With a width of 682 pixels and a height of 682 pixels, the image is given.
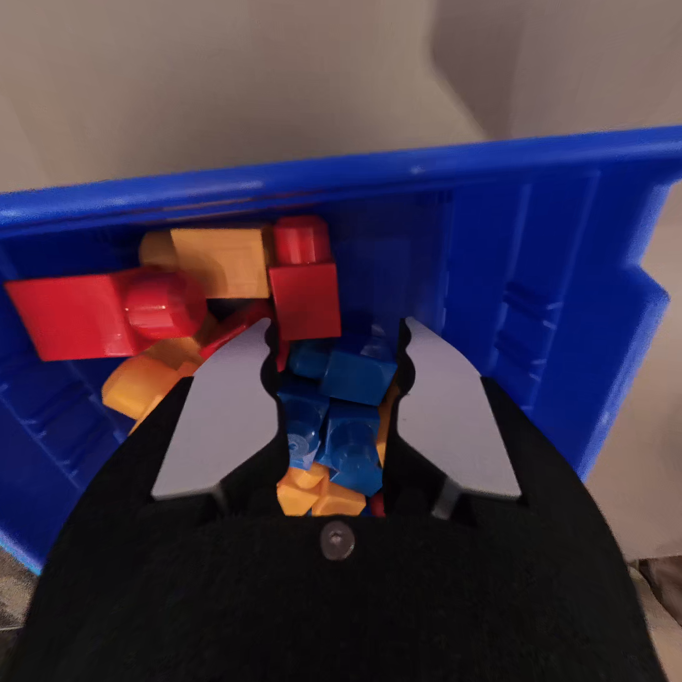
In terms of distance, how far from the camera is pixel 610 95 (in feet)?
0.443

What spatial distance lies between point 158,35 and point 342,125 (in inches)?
3.17

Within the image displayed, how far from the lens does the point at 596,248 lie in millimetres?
83

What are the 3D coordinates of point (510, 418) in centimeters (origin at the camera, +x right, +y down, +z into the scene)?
(4.5, 2.1, 7.6)

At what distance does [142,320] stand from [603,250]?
154 millimetres

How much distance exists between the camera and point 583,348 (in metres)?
0.093

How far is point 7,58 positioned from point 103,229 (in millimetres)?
69

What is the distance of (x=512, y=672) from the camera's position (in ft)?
0.120

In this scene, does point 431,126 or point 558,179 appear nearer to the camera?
point 558,179

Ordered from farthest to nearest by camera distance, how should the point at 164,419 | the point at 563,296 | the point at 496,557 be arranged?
the point at 563,296, the point at 164,419, the point at 496,557

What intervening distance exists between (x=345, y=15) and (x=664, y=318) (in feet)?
0.858

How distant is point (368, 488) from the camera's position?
0.209 meters

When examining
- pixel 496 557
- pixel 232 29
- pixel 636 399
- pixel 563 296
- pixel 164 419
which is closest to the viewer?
pixel 496 557

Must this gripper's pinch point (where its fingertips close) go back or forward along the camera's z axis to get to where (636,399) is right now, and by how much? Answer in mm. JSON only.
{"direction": "forward", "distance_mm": 88}

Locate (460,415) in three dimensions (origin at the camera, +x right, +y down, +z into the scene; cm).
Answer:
(3.2, 2.0, 7.7)

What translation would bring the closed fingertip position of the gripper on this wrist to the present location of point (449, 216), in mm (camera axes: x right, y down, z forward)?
(59, -57, 8)

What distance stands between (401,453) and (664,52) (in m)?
0.213

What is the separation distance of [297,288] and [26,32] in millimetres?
145

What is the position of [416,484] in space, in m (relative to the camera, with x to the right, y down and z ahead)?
(0.018, 0.035, 0.070)

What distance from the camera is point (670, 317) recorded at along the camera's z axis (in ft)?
0.642

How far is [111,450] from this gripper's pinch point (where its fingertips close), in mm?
131

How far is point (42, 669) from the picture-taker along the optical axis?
39 millimetres

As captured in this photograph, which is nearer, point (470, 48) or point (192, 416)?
point (192, 416)

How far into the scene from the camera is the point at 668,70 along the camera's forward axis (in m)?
0.132

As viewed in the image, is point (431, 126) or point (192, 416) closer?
point (192, 416)

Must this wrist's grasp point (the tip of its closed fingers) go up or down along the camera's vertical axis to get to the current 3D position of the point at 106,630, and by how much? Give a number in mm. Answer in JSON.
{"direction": "down", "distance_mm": 50}

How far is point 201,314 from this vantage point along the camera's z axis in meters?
0.124
